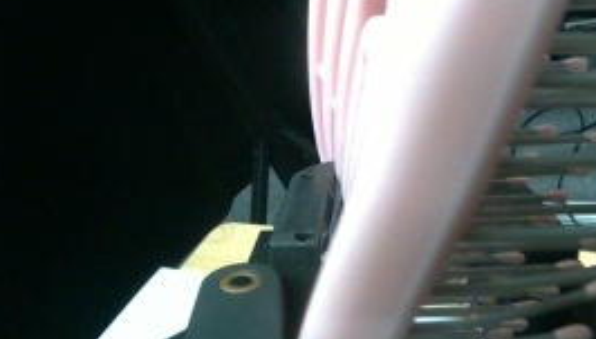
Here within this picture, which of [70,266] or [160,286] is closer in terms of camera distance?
[160,286]

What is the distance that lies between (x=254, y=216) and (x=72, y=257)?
52.8 cm

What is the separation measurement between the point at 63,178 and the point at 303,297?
117.2 centimetres

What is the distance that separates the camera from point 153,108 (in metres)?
1.323

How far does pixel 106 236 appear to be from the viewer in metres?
1.218

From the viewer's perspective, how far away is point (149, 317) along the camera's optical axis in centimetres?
53.2

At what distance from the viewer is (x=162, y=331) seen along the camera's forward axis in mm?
504

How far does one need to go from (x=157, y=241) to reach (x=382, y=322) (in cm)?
136.1

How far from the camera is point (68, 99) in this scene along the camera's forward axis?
114.1cm

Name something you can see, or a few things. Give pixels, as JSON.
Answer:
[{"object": "brush", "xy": [406, 189]}]

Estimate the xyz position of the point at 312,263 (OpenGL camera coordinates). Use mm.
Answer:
(3, -15, -77)

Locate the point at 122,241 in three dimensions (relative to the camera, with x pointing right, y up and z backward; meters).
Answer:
(-0.429, -0.178, -1.257)

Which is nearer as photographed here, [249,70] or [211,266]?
[211,266]

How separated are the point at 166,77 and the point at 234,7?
268mm

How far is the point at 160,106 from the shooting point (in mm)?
1340

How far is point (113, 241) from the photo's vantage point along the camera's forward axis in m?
1.233

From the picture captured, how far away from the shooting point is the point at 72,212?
114.8cm

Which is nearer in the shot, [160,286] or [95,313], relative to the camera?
[160,286]
